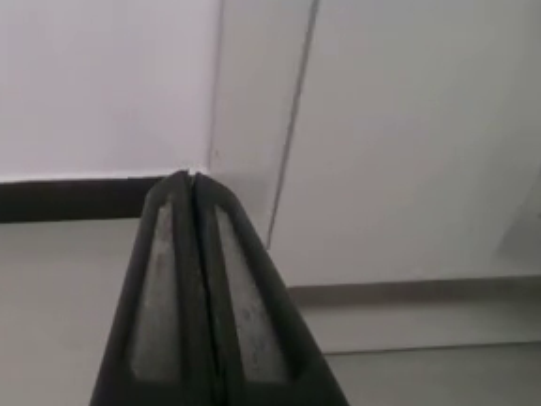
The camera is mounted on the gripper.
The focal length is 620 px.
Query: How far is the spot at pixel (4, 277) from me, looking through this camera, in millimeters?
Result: 814 mm.
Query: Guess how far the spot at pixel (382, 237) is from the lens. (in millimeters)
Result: 690 mm.
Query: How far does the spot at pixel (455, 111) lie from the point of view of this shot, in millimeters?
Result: 598 mm.
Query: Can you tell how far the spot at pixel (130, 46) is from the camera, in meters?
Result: 0.775 m.
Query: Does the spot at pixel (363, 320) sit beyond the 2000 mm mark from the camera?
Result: No.
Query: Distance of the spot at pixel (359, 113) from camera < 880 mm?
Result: Yes.
